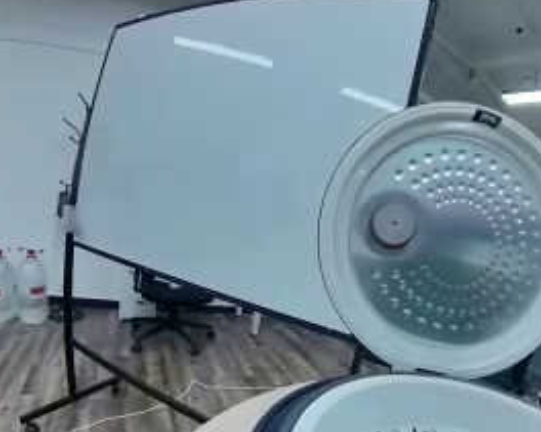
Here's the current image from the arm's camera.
Range to the whiteboard at pixel (x=236, y=160) in centimetres? Round it. Return JSON.
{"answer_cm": 84}

Say whether the surface at (x=113, y=269) sits closer to the lens than the surface at (x=386, y=35) does. Return JSON.
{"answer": false}

Camera distance of the surface at (x=333, y=332) in centimetres? Round it. Return JSON.
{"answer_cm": 69}

Distance between the surface at (x=386, y=35) and the whiteboard at pixel (x=236, y=160) please
(Unit: centimetres) Round it. Return JSON.
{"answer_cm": 48}

